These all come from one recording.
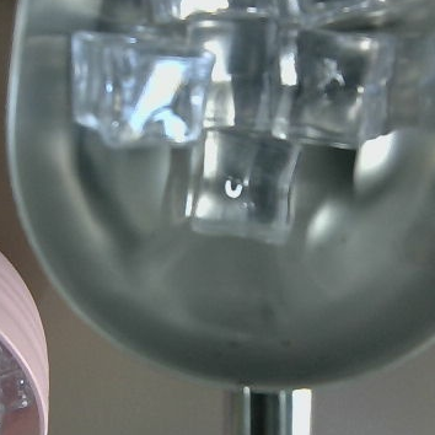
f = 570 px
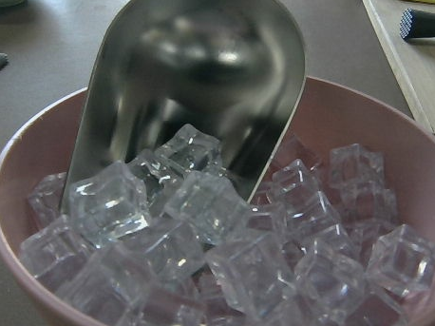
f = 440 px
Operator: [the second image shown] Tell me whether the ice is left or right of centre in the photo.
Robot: Left
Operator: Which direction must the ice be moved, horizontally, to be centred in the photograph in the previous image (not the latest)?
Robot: Right
